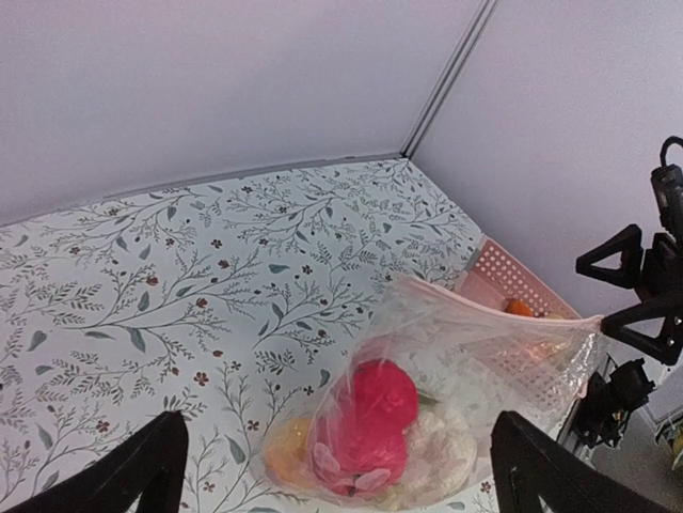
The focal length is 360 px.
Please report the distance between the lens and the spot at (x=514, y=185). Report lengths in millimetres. 805 mm
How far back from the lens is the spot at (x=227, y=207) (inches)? 23 in
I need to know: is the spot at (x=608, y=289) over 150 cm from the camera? no
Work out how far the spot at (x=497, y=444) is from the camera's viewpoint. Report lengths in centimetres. 9 cm
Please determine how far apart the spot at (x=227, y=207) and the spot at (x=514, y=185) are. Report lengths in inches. 26 in
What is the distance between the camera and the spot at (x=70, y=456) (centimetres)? 26 cm
